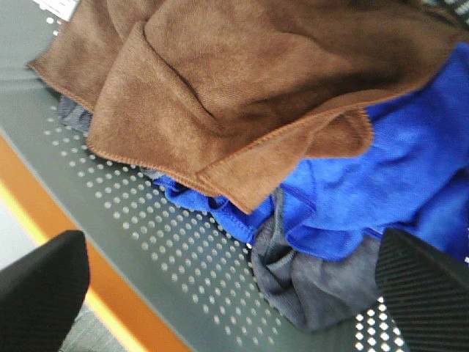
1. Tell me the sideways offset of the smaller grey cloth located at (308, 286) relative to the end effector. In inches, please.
right: 2.4
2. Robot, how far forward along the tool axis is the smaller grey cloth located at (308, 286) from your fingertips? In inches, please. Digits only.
5.2
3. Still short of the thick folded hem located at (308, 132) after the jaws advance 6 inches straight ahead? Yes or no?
No
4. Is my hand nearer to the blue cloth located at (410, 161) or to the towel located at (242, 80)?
towel
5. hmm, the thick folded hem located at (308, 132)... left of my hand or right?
right
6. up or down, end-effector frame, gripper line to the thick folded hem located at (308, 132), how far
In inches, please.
up: 0.2
